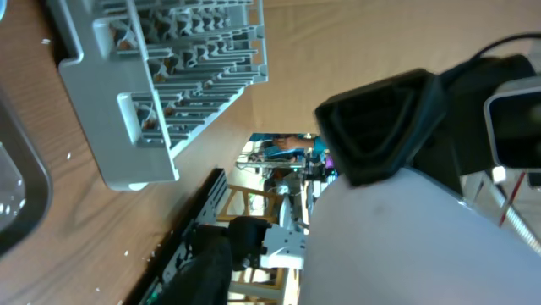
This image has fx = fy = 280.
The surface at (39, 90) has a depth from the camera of 0.265 m.
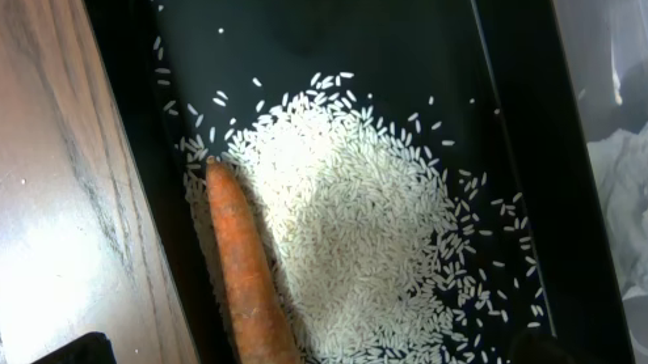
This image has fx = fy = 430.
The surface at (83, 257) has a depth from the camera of 0.193 m.
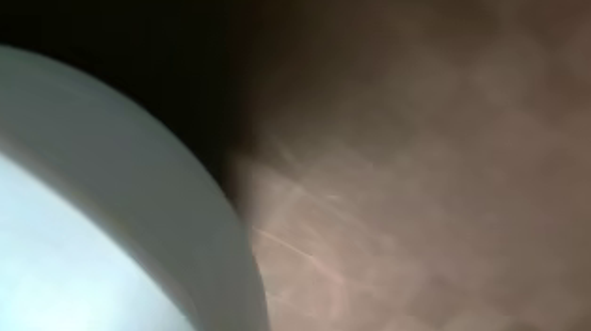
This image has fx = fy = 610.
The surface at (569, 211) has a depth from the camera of 0.133 m.
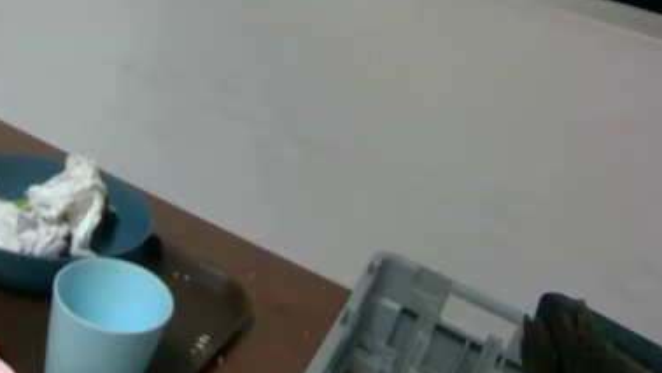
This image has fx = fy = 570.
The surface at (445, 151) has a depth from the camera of 0.619 m.
